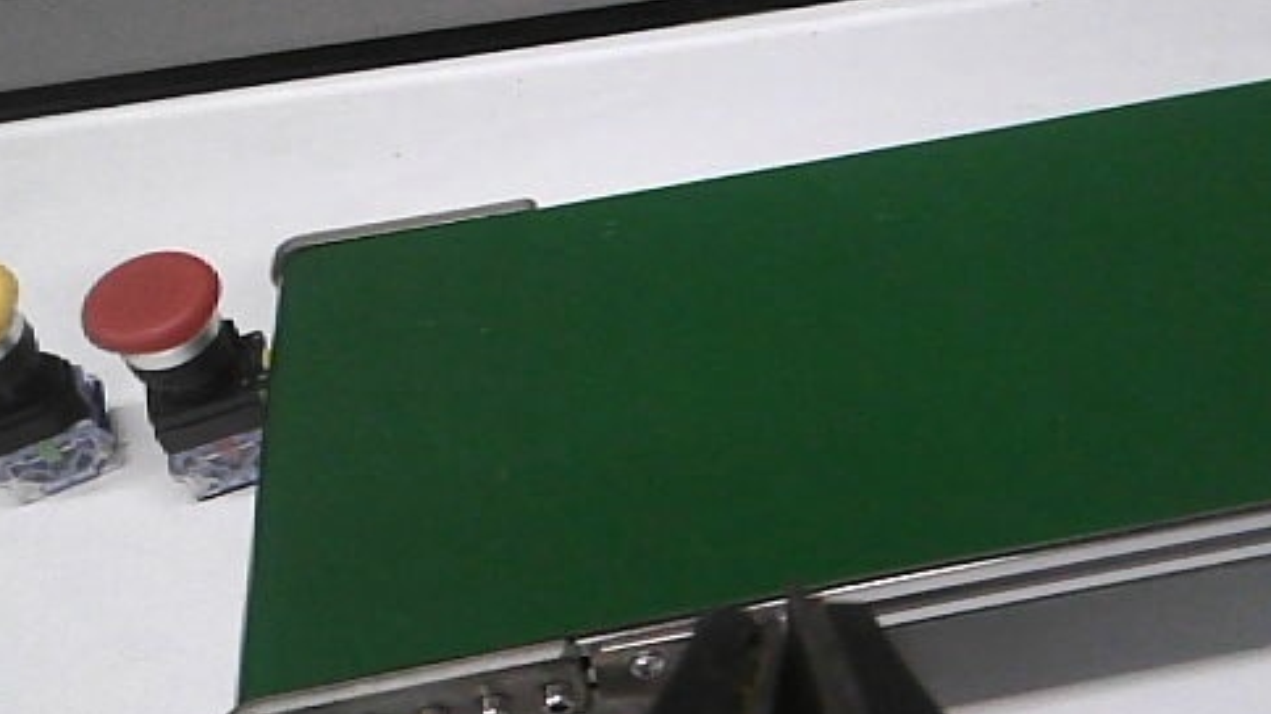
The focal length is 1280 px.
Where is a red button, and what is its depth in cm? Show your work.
Position in the image: (153, 303)
Edge pixels: (85, 303), (216, 303)
Span in pixels = 216 − 85 = 131 px
Actual span ≈ 3.7 cm
Distance = focal length × actual span ÷ span in pixels = 1280 × 3.7 ÷ 131 = 36.2 cm
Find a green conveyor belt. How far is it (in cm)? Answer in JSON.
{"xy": [613, 413], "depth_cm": 33.9}
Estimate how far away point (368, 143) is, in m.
0.525
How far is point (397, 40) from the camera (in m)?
0.560
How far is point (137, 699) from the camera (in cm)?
37.1
